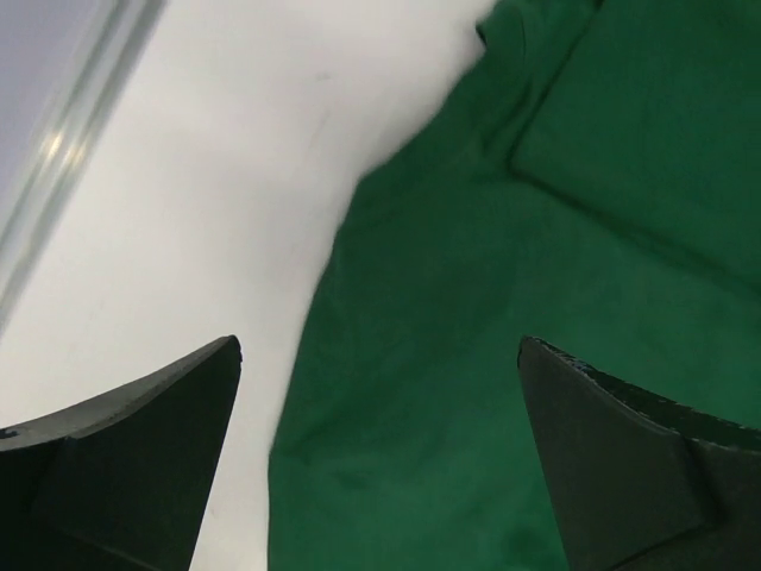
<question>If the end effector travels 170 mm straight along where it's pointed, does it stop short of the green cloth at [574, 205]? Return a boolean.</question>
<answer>False</answer>
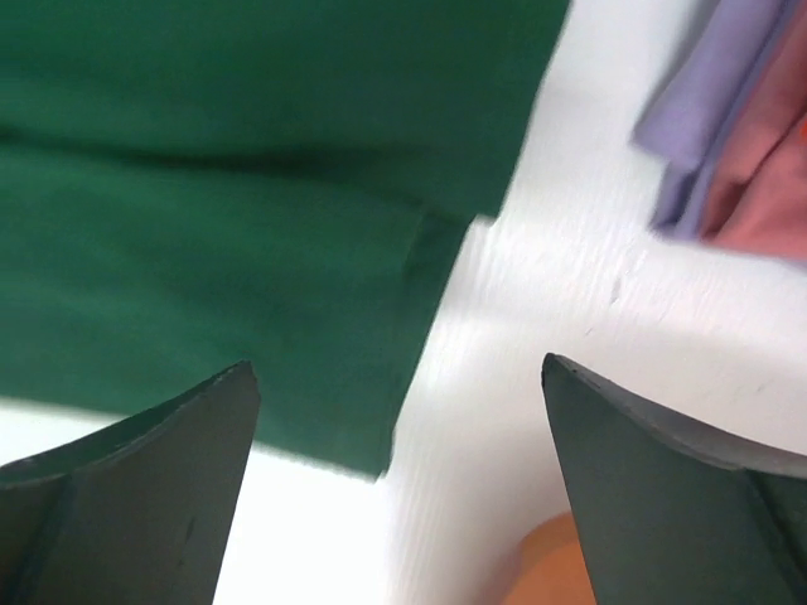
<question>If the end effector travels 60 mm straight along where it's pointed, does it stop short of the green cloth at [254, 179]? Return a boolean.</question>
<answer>True</answer>
